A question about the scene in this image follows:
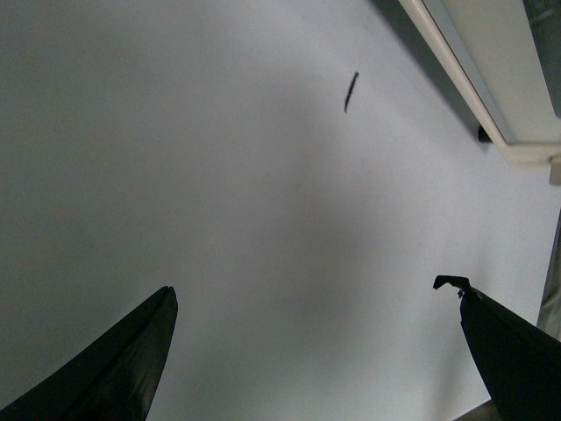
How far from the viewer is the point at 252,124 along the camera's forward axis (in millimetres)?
139

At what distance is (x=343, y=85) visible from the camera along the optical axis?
175mm

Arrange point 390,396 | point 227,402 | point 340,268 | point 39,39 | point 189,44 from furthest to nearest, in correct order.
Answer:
point 390,396 → point 340,268 → point 227,402 → point 189,44 → point 39,39

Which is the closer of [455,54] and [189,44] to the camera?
[189,44]

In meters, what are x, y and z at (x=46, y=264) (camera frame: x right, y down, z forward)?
(-0.065, 0.014, 0.097)

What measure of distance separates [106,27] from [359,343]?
0.673ft

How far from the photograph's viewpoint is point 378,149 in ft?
0.670

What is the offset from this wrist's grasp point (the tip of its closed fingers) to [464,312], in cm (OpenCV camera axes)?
(4.3, 0.6, -0.3)

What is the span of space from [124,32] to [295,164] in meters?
0.083

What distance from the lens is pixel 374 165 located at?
203 millimetres

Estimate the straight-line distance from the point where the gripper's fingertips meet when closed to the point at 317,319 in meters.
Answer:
0.090

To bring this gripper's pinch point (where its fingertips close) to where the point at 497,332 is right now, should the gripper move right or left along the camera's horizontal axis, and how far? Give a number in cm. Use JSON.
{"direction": "right", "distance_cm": 4.3}

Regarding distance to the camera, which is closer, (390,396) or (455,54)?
(455,54)

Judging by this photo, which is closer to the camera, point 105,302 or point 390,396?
point 105,302

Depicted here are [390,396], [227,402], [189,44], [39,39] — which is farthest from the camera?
[390,396]

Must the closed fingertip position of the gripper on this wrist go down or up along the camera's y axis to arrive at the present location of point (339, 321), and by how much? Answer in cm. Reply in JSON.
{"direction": "down", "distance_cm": 3.9}

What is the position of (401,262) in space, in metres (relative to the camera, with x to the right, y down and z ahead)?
(0.083, 0.032, 0.240)

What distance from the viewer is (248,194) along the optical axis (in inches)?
5.59

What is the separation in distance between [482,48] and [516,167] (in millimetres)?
163

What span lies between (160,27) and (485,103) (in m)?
0.204

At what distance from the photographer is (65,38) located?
0.094 meters

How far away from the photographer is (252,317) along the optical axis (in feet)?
0.497

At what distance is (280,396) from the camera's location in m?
0.174

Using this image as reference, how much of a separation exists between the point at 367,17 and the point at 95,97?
0.147 metres

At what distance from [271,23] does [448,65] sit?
0.353ft

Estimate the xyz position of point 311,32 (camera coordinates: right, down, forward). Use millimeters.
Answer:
(14, -82, 156)

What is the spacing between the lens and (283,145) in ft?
0.500
